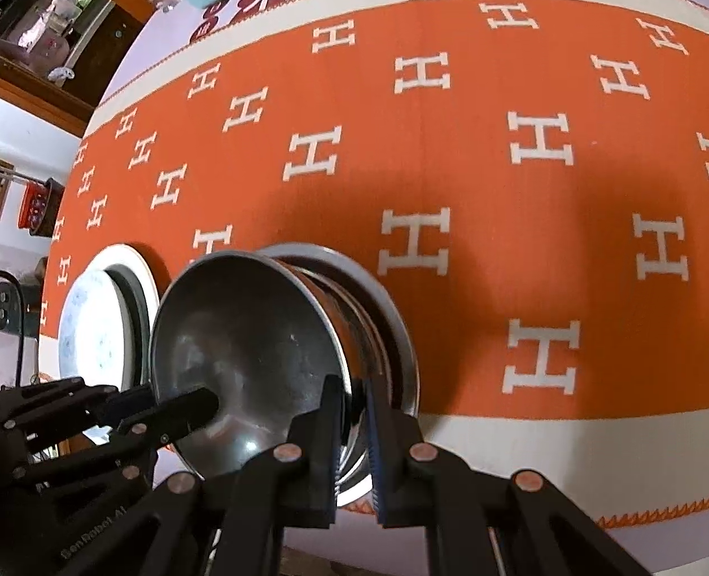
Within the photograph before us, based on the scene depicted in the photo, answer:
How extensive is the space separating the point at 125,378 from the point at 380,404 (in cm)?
25.1

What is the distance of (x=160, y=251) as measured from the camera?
30.2 cm

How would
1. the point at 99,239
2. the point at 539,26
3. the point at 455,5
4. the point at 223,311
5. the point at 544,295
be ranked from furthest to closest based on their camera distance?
the point at 99,239, the point at 455,5, the point at 539,26, the point at 544,295, the point at 223,311

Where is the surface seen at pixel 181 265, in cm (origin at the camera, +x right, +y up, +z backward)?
(-15.7, 2.1, -28.6)

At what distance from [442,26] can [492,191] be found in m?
0.178

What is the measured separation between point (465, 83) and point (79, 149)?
2.173 feet

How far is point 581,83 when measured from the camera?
7.47 inches

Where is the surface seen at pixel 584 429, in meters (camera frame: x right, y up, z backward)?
(0.138, -0.083, -0.160)

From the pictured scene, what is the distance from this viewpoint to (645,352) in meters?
0.153

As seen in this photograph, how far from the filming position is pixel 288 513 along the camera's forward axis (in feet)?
0.211

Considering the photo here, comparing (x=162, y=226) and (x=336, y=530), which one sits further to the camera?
(x=162, y=226)

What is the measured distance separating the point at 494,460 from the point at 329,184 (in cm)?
21.9

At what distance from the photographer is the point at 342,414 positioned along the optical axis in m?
0.104

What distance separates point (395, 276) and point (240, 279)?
0.104 meters

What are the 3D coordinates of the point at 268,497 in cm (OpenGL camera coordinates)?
(-1.8, -4.4, -6.1)

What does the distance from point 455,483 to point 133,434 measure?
124 millimetres

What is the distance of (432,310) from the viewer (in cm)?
20.6

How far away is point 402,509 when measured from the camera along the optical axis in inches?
2.55

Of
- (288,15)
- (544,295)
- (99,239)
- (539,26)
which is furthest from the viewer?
(99,239)

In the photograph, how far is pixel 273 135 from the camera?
0.906 feet

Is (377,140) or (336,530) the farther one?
(377,140)

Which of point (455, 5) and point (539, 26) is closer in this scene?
point (539, 26)

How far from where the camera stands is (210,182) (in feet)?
0.959
